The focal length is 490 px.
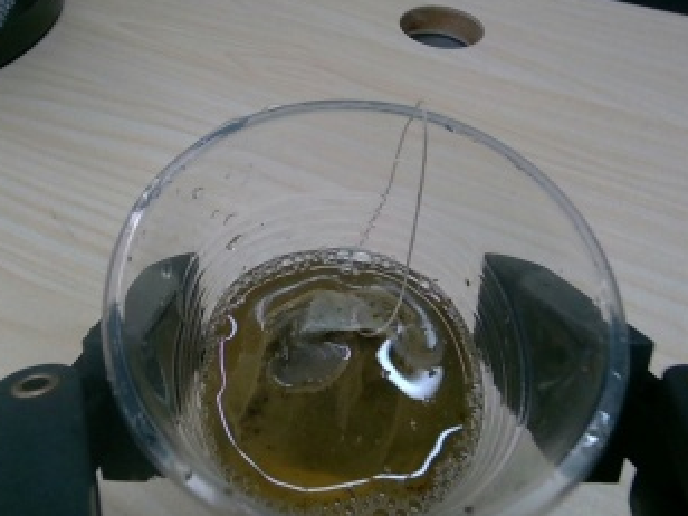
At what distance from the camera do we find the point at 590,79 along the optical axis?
27.2cm

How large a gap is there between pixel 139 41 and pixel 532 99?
0.215m

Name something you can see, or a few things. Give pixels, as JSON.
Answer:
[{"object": "tea bag", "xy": [309, 347]}, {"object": "clear glass", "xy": [365, 311]}]

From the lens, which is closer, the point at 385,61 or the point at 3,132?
the point at 3,132

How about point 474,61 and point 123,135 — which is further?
point 474,61

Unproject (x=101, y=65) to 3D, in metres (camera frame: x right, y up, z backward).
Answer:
(-0.129, 0.103, -0.246)

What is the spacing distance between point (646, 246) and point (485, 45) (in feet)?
0.488

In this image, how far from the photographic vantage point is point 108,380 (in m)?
0.069

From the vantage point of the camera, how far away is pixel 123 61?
0.817ft

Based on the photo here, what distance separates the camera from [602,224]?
8.19 inches

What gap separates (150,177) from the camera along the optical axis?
201mm

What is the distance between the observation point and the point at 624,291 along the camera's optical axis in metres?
0.189

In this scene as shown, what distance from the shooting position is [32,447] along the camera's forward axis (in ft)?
0.172

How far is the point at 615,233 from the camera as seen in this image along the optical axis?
0.676 feet

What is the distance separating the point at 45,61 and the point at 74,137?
0.071 metres

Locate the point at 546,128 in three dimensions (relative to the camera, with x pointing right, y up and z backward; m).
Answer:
(0.097, 0.063, -0.244)

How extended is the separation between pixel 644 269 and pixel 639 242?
0.013 meters

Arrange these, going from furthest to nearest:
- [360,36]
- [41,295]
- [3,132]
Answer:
[360,36], [3,132], [41,295]
